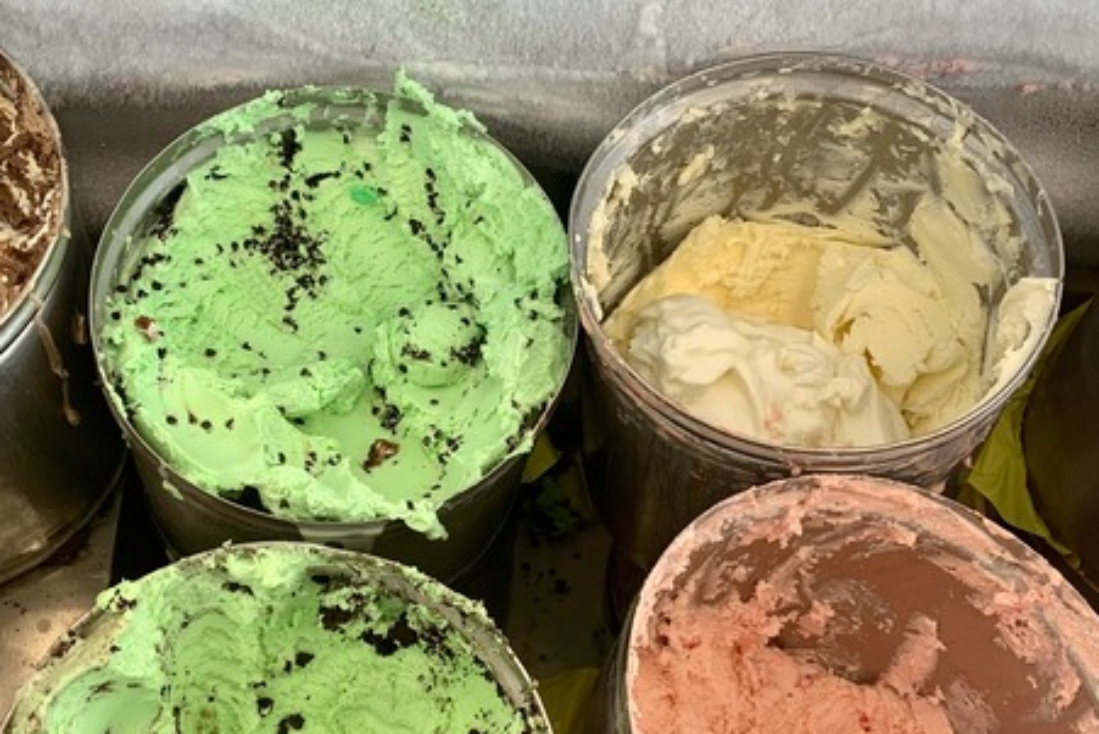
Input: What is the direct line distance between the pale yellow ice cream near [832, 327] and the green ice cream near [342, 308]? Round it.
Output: 24 cm.
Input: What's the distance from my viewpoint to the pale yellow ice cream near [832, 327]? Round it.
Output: 97 cm.
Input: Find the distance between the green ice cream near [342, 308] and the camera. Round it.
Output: 93 cm.
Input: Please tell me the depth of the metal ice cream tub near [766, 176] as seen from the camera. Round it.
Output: 98 cm.
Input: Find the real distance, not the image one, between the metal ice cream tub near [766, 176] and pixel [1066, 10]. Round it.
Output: 17 cm.
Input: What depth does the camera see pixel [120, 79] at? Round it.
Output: 96 cm.
